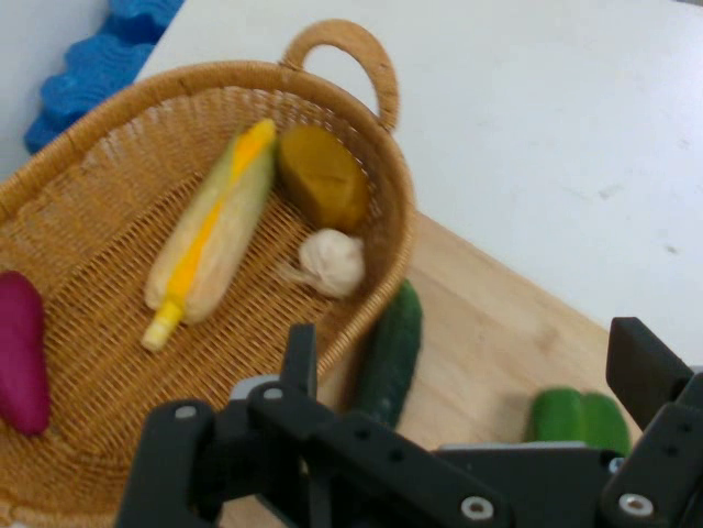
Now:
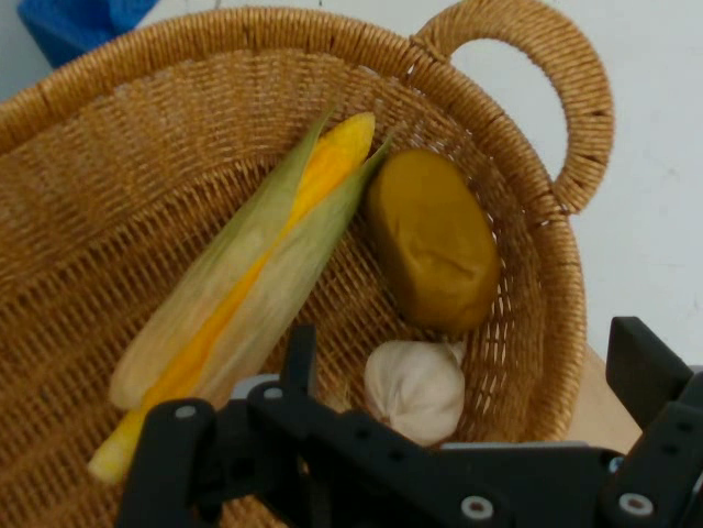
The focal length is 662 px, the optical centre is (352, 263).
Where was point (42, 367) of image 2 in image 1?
[98, 312]
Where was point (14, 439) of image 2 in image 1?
[90, 355]
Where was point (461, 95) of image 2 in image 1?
[316, 86]
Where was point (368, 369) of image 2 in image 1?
[300, 253]
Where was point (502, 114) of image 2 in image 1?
[340, 90]
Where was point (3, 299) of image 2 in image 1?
[64, 279]
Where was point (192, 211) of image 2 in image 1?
[173, 206]
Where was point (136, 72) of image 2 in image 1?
[122, 119]
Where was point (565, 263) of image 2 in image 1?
[395, 158]
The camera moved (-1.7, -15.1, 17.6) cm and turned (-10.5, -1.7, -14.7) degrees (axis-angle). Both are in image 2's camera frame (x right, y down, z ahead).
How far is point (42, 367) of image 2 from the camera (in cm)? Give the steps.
Same point in image 1: (98, 312)
Lens distortion: small
Corrected for the turn = (98, 312) rotated by (10.5, 1.7, 14.7) degrees = (129, 128)
Shift in y = 128 - 367 = -239 px
Pixels from centre = 128 - 263 = -135 px
Depth = (focal length · move down - pixels from centre · move ahead) / shift = (662 · (-15.1) - (-135) · 17.6) / (-239) = (-9996.2 - (-2376)) / (-239) = -7620.2 / (-239) = 31.9 cm
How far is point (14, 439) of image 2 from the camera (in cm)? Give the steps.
Same point in image 1: (90, 355)
Lens distortion: small
Corrected for the turn = (90, 355) rotated by (10.5, 1.7, 14.7) degrees = (113, 168)
Shift in y = 168 - 439 = -271 px
Pixels from centre = 168 - 263 = -95 px
Depth = (focal length · move down - pixels from centre · move ahead) / shift = (662 · (-15.1) - (-95) · 17.6) / (-271) = (-9996.2 - (-1672)) / (-271) = -8324.2 / (-271) = 30.7 cm
